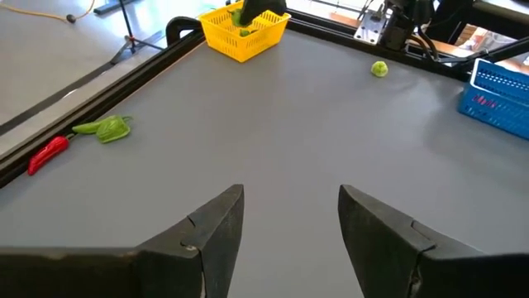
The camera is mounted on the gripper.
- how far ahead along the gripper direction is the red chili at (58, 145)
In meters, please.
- The red chili at (58, 145) is 0.203 m ahead.
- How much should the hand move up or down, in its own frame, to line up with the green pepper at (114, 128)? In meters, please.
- Go 0.033 m down.
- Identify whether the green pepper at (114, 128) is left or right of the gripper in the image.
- Hmm, left.
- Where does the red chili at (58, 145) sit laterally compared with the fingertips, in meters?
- Around 0.260 m left.
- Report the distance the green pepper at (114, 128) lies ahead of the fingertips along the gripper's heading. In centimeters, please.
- Approx. 23.0 cm.
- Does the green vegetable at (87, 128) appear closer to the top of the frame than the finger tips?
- Yes.
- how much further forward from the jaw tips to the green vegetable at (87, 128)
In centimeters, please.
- Approx. 23.3 cm.
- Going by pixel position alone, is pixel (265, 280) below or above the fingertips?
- In the picture, pixel (265, 280) is below the fingertips.
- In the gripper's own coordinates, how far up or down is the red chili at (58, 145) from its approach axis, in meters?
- Shift 0.045 m down.
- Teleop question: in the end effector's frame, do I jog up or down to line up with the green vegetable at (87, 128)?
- It's down in the gripper's frame.
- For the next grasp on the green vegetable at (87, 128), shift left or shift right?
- Left, judging by the image.
